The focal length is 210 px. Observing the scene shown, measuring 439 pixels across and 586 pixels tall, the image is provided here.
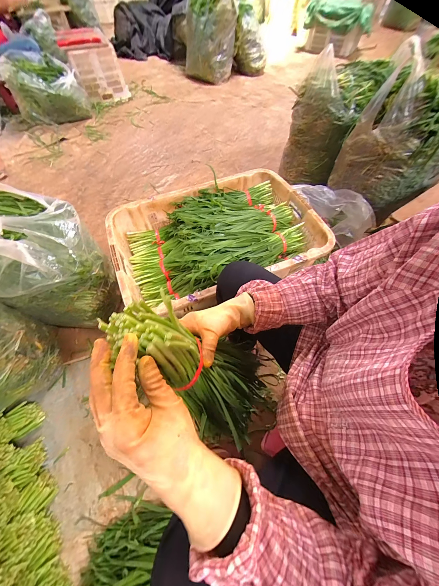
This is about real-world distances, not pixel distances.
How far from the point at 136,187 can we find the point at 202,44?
1634 millimetres

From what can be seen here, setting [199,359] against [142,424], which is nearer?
[142,424]

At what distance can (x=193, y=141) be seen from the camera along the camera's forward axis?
1578 mm

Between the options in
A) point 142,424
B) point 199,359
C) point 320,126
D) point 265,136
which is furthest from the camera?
point 265,136

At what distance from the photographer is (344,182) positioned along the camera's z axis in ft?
3.118

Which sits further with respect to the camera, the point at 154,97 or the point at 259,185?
the point at 154,97

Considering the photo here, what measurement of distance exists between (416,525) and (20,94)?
8.419 ft

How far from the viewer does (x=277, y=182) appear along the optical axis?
83.3 cm

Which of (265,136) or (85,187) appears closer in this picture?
(85,187)

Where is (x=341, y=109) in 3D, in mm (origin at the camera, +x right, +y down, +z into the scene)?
(533, -804, 931)

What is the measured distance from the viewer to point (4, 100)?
177.1cm

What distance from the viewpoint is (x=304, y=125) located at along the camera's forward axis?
3.336 feet

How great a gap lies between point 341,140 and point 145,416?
54.27 inches

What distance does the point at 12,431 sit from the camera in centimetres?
64.8

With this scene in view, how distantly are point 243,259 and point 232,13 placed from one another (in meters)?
2.517

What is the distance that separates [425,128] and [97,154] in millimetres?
1824

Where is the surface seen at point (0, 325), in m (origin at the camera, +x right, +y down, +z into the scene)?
(-0.634, 0.092, 0.614)

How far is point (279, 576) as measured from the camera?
0.600 feet

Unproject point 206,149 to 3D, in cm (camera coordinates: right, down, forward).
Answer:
(-9.3, -103.9, 153.7)

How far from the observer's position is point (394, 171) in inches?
32.23

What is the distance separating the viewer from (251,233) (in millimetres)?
697

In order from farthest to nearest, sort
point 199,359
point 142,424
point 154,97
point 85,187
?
1. point 154,97
2. point 85,187
3. point 199,359
4. point 142,424

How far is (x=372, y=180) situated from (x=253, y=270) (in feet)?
2.561
